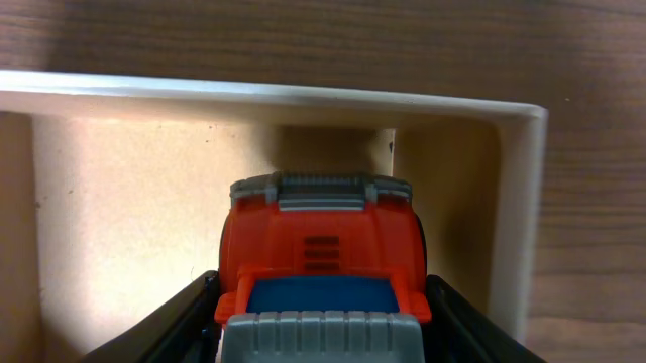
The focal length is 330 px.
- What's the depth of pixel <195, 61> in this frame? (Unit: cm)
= 16.6
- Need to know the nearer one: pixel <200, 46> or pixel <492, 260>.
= pixel <492, 260>
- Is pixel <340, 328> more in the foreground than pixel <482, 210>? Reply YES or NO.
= YES
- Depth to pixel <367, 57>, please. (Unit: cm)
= 17.3
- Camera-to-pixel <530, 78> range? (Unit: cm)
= 18.1
